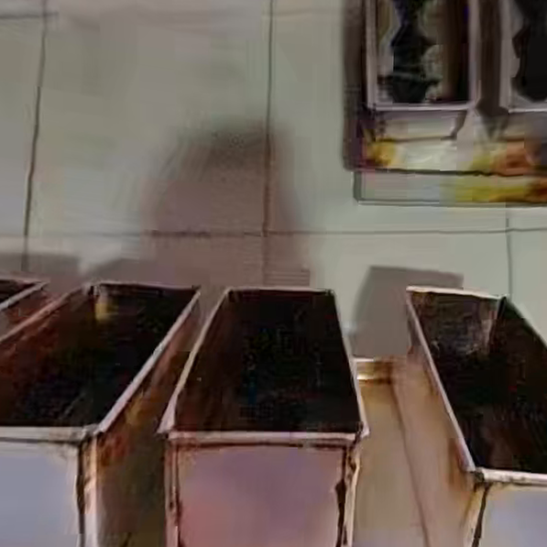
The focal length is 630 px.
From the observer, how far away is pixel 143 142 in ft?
4.498

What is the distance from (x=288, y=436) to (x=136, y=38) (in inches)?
43.62

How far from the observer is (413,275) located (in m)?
1.028

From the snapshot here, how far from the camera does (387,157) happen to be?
35.55 inches

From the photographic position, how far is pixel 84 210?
4.384ft

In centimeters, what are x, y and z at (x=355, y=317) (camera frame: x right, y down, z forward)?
(14.0, 7.3, 102.9)

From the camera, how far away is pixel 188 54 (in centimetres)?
132.0

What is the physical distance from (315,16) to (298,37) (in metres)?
0.049

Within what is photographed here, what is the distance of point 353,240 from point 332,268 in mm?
58

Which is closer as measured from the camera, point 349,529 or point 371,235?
point 349,529

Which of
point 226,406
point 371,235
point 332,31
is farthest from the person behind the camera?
point 332,31

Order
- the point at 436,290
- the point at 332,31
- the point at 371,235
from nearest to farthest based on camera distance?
the point at 436,290
the point at 371,235
the point at 332,31

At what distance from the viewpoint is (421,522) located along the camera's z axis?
534mm

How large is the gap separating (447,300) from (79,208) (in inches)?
32.59

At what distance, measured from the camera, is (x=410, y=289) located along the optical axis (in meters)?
0.787

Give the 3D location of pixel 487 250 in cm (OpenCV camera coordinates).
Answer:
(35.4, -3.8, 99.5)

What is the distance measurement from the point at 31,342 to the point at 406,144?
1.787ft

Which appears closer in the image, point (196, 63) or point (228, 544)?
point (228, 544)

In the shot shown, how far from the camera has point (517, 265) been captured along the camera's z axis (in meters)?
0.986

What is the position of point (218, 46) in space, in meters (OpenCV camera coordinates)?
(-0.103, -0.459, 1.312)

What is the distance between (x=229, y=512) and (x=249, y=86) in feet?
2.993

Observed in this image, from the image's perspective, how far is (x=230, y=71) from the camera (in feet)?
4.366

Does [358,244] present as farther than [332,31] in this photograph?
No
